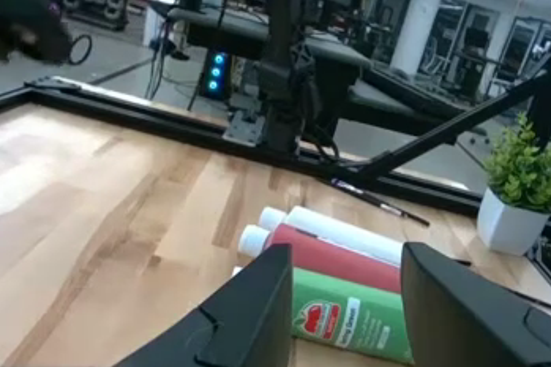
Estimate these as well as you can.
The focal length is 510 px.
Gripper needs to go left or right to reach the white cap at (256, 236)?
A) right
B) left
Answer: B) left
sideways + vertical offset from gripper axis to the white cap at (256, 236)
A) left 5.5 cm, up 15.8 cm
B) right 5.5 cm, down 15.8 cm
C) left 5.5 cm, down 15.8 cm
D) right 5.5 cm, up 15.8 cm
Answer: C) left 5.5 cm, down 15.8 cm
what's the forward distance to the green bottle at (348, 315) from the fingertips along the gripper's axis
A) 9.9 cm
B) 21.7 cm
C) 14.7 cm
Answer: B) 21.7 cm
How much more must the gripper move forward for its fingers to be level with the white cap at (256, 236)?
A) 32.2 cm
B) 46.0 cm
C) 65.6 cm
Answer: A) 32.2 cm
